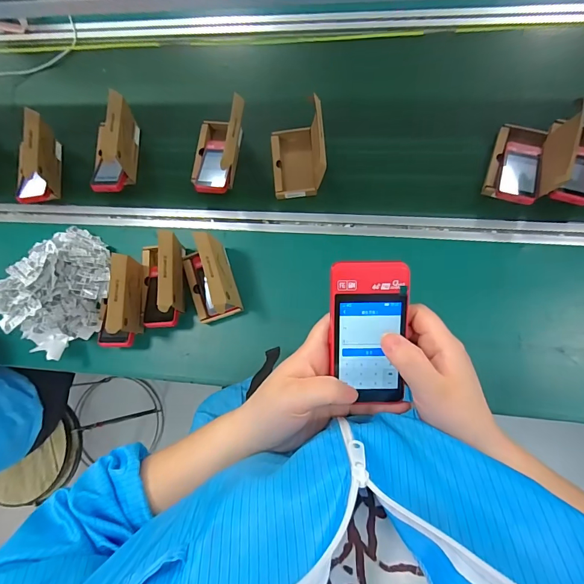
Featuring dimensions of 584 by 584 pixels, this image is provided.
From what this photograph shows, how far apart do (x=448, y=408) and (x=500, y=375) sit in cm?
47.5

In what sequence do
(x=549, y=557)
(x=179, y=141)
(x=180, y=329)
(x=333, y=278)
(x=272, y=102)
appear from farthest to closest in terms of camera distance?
(x=272, y=102) > (x=179, y=141) > (x=180, y=329) > (x=333, y=278) > (x=549, y=557)

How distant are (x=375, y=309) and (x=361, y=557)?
16.7cm

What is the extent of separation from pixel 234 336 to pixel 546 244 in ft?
2.029

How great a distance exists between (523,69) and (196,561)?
1.401 metres

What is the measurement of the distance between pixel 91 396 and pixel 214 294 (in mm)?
1146

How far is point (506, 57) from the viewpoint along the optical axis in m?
1.079

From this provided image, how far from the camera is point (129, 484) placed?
1.062 ft

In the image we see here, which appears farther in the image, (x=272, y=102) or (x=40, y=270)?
(x=272, y=102)

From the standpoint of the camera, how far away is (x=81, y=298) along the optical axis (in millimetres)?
691

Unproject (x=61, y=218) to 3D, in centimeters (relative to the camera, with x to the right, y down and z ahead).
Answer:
(-50.9, -16.2, 82.6)

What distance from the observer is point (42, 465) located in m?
1.006

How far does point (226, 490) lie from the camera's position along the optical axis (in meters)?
0.267

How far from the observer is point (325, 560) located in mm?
181

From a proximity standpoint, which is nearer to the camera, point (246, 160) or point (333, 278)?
point (333, 278)

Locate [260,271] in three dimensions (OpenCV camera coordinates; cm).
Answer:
(-6.1, -4.0, 71.9)

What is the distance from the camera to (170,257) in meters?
0.629

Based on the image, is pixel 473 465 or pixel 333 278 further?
pixel 333 278

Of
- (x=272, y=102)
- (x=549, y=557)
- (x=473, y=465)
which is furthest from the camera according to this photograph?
(x=272, y=102)

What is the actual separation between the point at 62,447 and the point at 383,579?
3.525 ft

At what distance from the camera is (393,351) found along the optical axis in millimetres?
282

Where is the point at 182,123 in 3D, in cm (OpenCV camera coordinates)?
(-23.0, -35.3, 78.0)

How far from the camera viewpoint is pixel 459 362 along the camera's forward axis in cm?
28.4
